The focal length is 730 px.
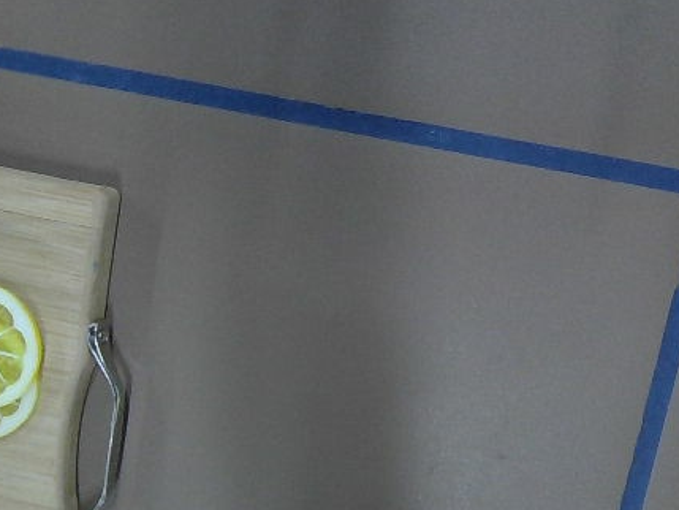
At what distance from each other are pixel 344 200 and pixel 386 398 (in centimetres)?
9.4

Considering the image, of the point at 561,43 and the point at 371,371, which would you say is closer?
the point at 561,43

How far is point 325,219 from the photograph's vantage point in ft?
1.101

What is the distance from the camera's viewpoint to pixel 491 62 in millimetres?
318

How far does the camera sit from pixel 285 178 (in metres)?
0.337

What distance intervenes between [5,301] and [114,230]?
5.7 centimetres

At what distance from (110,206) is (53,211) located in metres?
0.025

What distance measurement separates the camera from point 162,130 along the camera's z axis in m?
0.343

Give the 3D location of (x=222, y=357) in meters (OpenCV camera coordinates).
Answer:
(-0.055, 0.049, 0.349)

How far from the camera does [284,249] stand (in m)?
0.340

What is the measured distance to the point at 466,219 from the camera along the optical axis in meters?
0.326

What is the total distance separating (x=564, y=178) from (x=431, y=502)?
16.2cm

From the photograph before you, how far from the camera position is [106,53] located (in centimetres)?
34.4

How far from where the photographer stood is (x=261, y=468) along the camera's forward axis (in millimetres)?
351

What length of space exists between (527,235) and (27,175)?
0.227 metres

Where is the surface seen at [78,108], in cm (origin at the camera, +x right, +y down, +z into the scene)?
(-12.0, -6.7, 34.9)

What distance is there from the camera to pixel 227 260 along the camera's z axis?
34.4 cm

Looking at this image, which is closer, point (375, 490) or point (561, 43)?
point (561, 43)

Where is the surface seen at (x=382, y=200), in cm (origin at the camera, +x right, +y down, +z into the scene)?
(1.9, -2.5, 33.1)

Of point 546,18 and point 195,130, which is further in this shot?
point 195,130

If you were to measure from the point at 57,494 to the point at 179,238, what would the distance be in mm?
136
